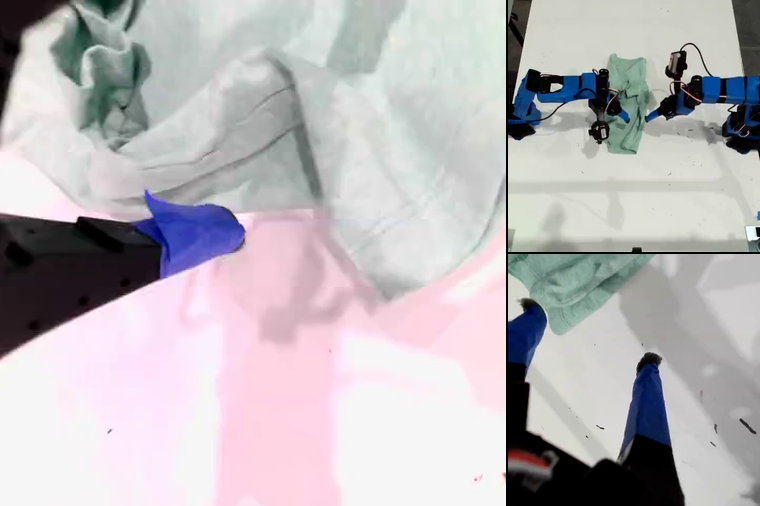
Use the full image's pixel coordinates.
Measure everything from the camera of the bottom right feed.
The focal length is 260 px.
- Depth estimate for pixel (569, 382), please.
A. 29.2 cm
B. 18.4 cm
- A
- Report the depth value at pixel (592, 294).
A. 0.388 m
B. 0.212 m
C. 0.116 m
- B
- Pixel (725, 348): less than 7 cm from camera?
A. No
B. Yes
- A
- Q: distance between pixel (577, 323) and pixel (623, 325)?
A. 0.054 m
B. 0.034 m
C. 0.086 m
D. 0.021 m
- A
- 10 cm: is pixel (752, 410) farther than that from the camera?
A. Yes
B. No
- A
